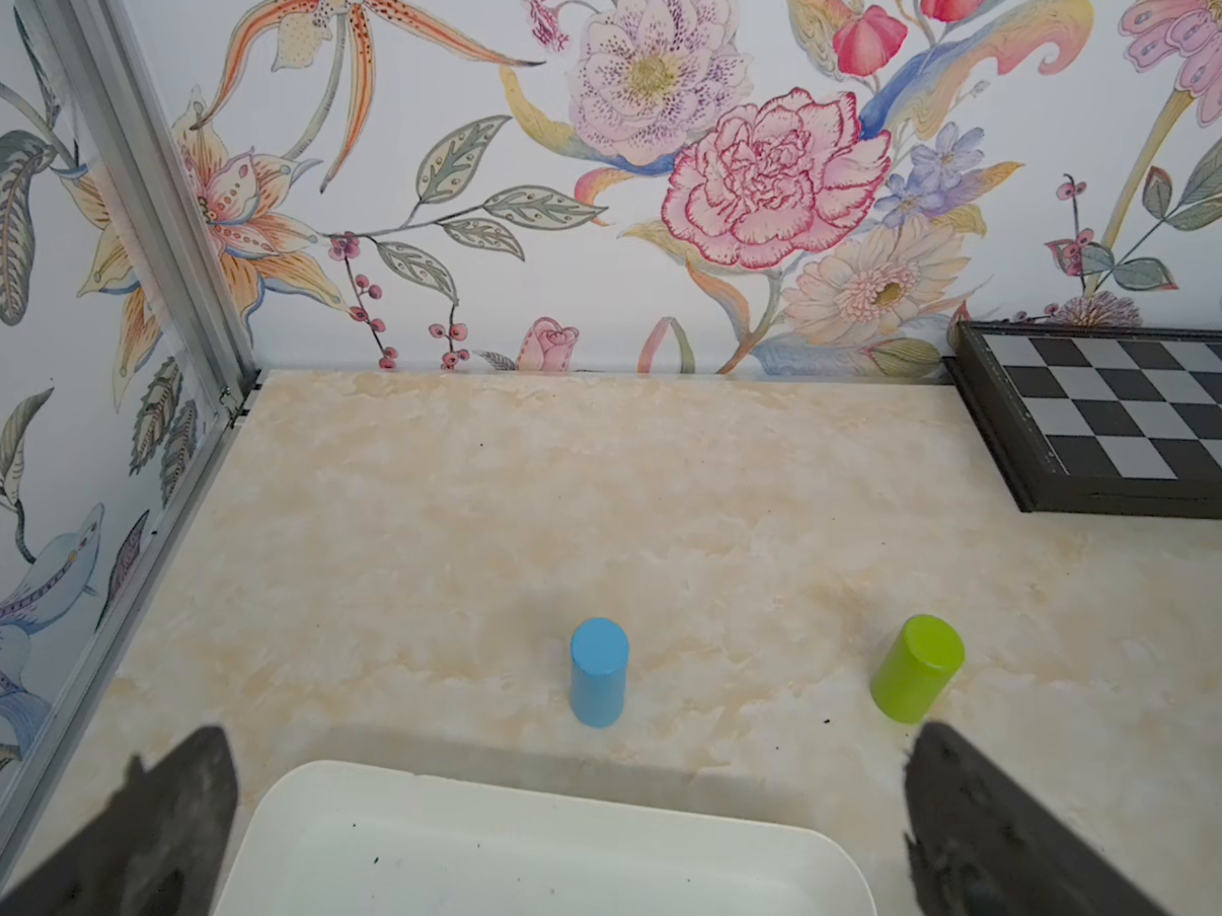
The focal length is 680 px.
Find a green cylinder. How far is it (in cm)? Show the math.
Pixel: (926, 654)
Edge pixels: (884, 713), (948, 623)
Apparent span = √((948 - 884)² + (713 - 623)²) = 110 px
Real span ≈ 6.1 cm
Depth = focal length × real span / apparent span = 680 × 6.1 / 110 = 37.7 cm
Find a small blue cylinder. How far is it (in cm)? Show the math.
Pixel: (596, 640)
Edge pixels: (599, 618), (599, 727)
Apparent span = 727 - 618 = 109 px
Real span ≈ 6.0 cm
Depth = focal length × real span / apparent span = 680 × 6.0 / 109 = 37.4 cm
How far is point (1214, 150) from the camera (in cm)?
47.4
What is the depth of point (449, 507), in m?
0.480
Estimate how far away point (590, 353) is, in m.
0.598
